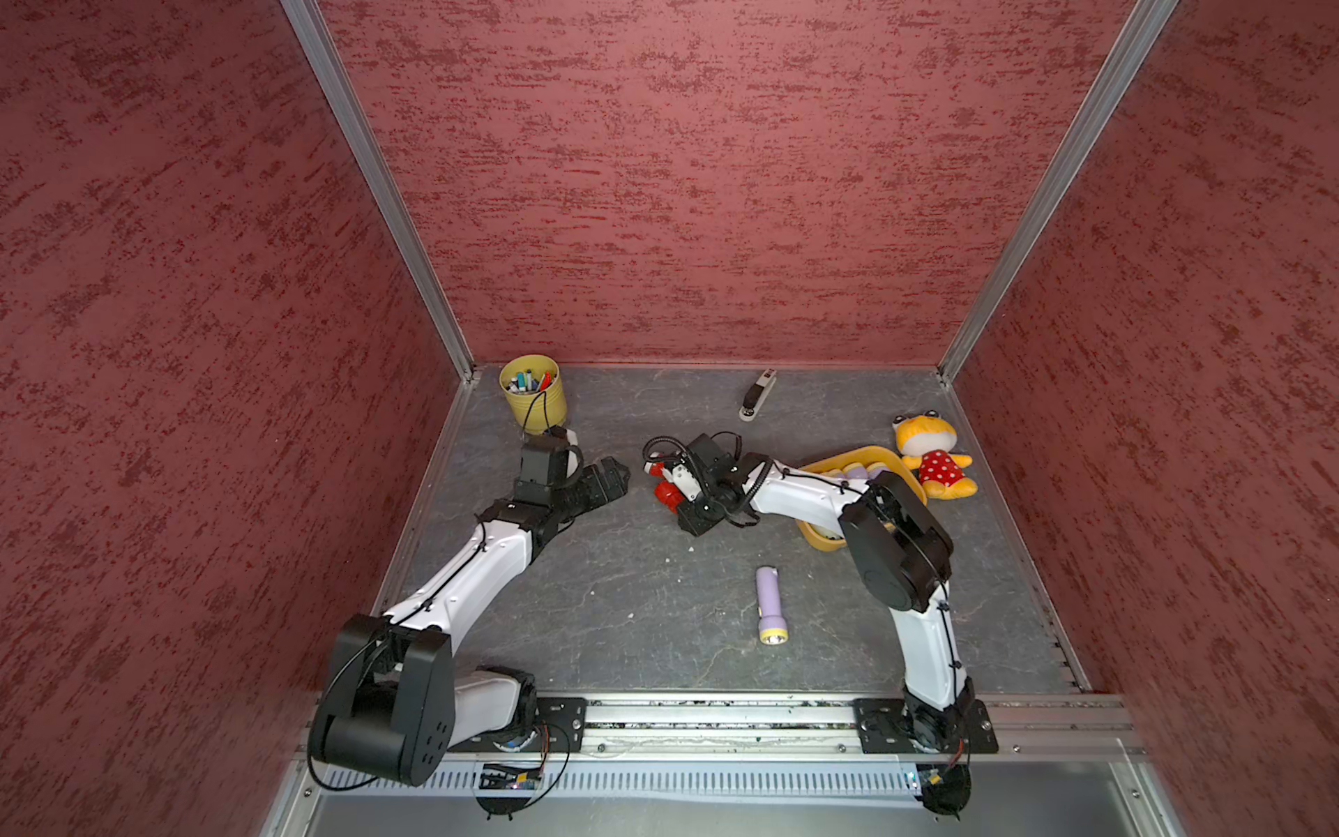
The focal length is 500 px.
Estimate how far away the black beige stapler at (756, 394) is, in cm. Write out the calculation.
Physical size ≈ 13.9 cm
Edge pixels: (743, 420), (769, 368)
Apparent size = √((769 − 743)² + (420 − 368)²) = 58 px
Distance from the camera = focal length × physical size ÷ apparent size = 500 × 13.9 ÷ 58 = 119.8 cm
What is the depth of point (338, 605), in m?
0.819
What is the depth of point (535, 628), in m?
0.847
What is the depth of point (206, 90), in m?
0.589
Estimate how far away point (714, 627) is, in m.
0.852
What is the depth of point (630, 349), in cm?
123.1
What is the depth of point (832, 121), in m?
0.824
